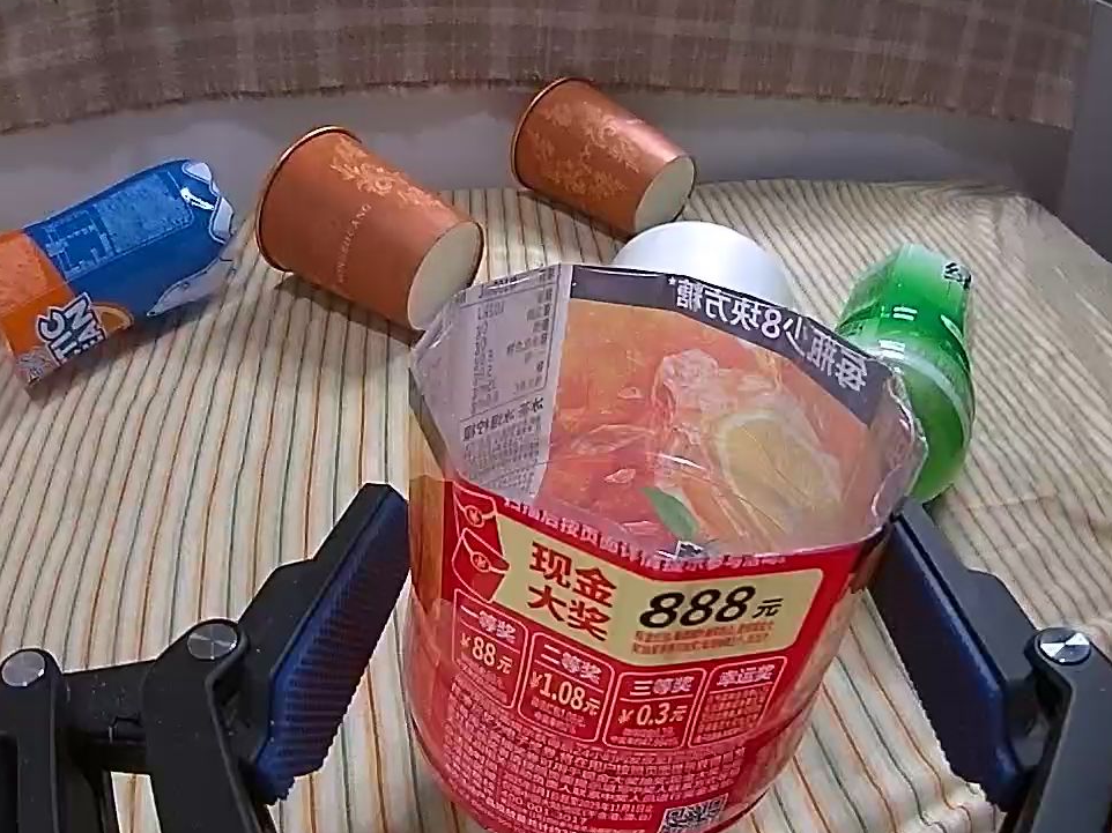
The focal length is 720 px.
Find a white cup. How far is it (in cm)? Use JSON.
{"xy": [706, 252], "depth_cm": 23.7}
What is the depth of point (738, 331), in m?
0.123
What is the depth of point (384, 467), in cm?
23.3
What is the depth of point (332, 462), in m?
0.231
